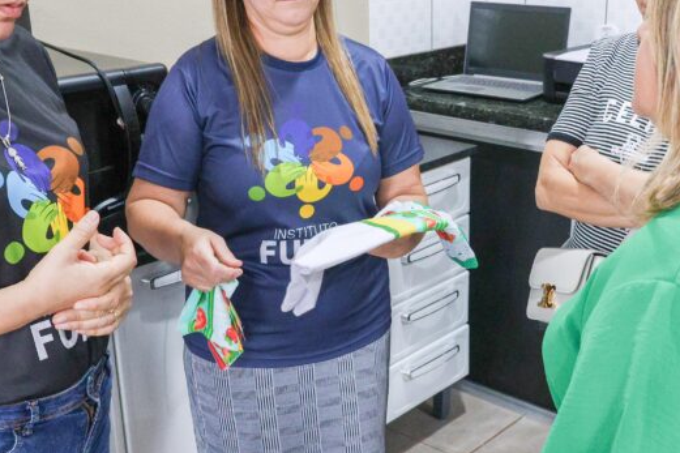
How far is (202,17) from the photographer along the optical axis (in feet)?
7.98

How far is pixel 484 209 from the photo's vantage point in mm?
2656

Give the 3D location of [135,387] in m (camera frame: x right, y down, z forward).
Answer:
(-0.40, 0.32, 1.87)

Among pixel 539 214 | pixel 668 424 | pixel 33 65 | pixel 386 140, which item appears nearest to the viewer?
pixel 668 424

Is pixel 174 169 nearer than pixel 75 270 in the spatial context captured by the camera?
No

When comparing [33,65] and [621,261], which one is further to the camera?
[33,65]

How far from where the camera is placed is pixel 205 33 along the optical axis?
2.45 metres

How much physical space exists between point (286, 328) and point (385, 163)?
1.16ft

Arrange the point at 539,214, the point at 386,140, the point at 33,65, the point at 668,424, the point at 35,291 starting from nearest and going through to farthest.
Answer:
the point at 668,424 < the point at 35,291 < the point at 33,65 < the point at 386,140 < the point at 539,214

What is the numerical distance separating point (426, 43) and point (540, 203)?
154cm

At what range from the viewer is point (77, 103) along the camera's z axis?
1.59 m

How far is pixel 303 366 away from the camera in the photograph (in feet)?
5.47

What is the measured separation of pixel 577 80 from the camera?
5.34 feet

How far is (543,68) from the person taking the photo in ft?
9.00

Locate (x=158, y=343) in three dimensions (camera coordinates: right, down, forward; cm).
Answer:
(-36, 23, 189)

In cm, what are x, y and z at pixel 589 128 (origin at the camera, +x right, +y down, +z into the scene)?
(43, -17, 158)

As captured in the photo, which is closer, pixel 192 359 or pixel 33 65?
pixel 33 65

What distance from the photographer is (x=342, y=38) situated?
67.9 inches

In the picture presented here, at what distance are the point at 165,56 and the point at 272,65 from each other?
88 cm

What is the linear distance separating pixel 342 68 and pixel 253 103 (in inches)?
7.4

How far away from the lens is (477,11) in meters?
3.02

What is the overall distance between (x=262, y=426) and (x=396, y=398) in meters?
0.87

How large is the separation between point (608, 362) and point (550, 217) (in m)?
1.78
